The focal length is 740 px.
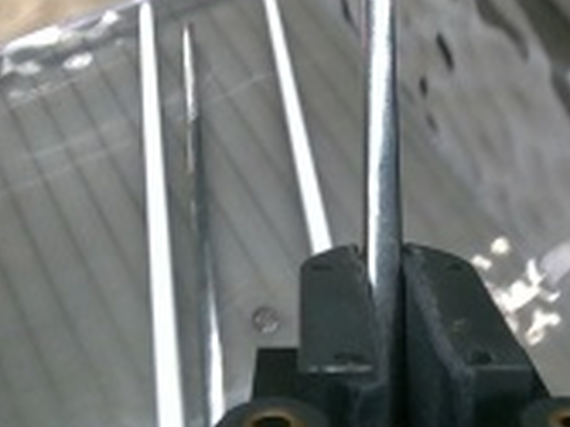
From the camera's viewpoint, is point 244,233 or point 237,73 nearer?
point 244,233

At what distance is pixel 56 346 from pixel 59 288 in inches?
0.66

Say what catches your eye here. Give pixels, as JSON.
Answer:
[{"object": "metal chopstick", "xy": [380, 66]}]

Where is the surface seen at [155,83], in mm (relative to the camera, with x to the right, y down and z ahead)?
(-41, -41, 240)

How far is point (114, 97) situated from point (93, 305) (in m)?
0.072

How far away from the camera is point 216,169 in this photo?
22.4cm

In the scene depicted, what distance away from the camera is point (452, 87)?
0.206m

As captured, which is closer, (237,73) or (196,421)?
(196,421)

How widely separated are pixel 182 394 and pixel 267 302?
3.4 centimetres

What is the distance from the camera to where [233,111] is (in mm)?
235

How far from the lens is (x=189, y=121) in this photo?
23.3 cm

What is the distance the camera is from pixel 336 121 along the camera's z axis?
0.761 feet

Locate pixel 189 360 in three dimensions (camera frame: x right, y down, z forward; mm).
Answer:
(-25, 38, 193)

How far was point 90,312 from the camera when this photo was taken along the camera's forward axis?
0.201 m

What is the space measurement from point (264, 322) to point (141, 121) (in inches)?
3.07

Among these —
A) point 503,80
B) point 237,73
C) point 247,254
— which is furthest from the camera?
point 237,73

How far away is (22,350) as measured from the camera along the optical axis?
0.196m

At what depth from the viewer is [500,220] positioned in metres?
0.210
